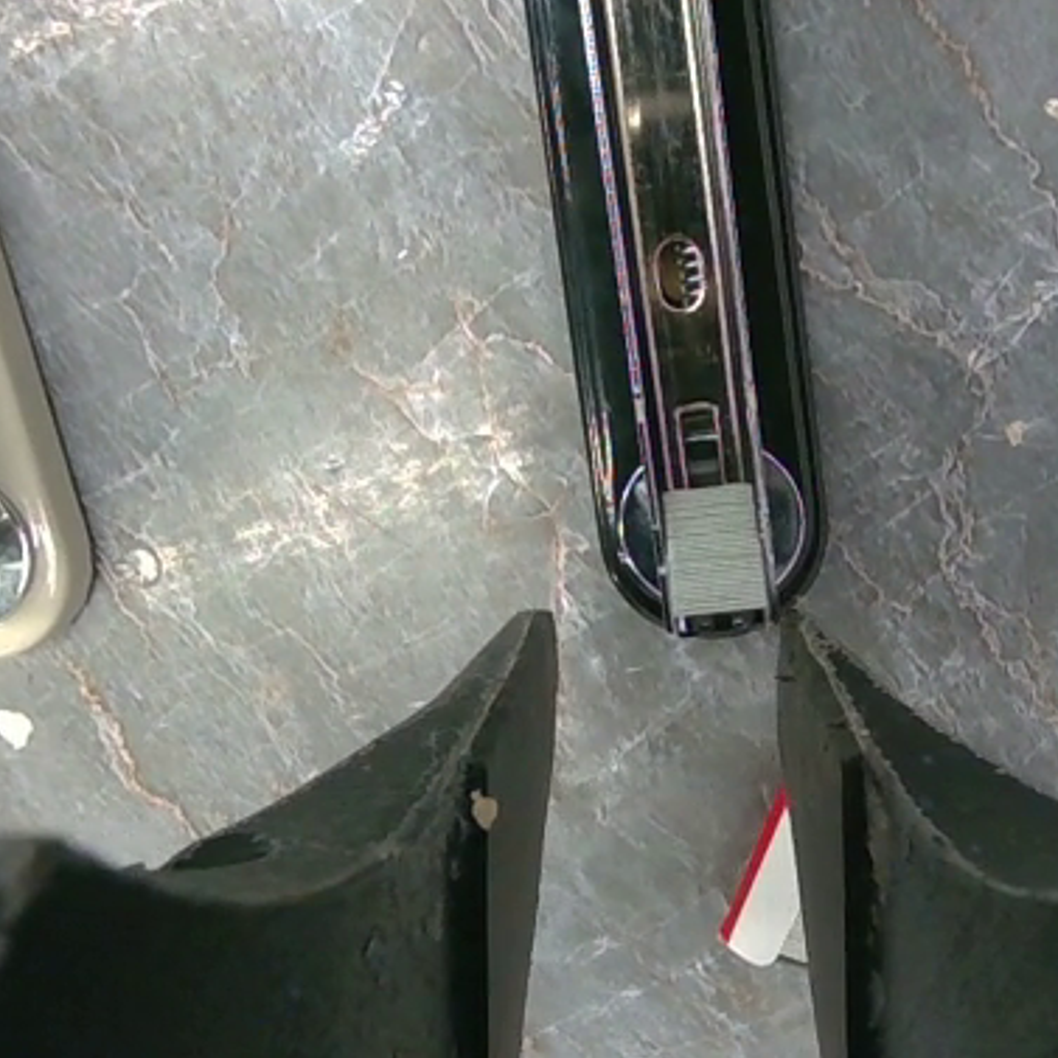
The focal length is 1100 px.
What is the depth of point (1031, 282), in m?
0.17
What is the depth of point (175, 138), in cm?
16.2
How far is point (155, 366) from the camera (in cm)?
17.2
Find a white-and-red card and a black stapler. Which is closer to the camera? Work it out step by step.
White-and-red card: pixel (756, 882), depth ~ 18.8 cm
Black stapler: pixel (680, 251), depth ~ 14.1 cm
Comparison: 14.1 < 18.8
Closer to the camera: black stapler
